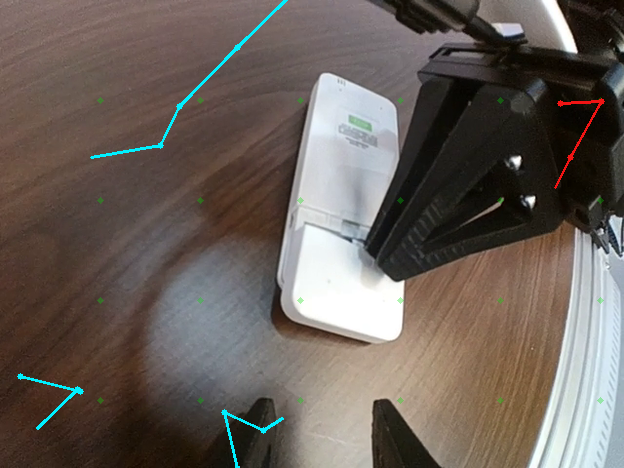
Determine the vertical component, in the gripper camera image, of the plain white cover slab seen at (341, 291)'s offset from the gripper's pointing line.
1.9 cm up
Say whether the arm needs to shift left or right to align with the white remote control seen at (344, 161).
right
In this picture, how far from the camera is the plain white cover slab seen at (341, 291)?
approximately 12.4 cm
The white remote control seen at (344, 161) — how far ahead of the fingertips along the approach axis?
approximately 9.9 cm
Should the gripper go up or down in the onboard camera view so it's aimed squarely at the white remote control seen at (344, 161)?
up
